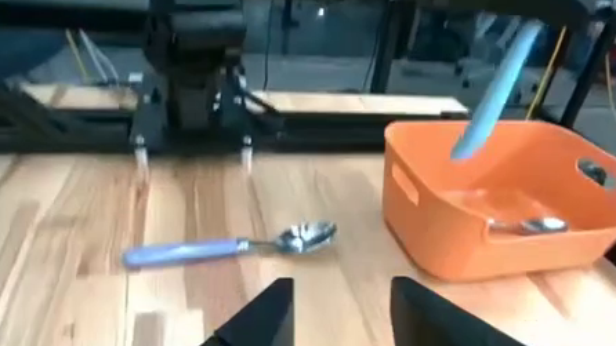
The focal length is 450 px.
The distance from the fingertips to the orange bin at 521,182 is 41.8 centimetres.
The lateral move that lines the hand up with the spoon at 305,237 is 0.9 centimetres left.
For the fingers to line up with the light-blue handle at 167,254, the hand should shift 11.4 centimetres left.
For the fingertips to be even with the spoon at 305,237, the arm must advance 23.8 centimetres.
Counting only the direction the gripper points, the light-blue handle at 167,254 is ahead of the jaw tips by 21.1 centimetres.
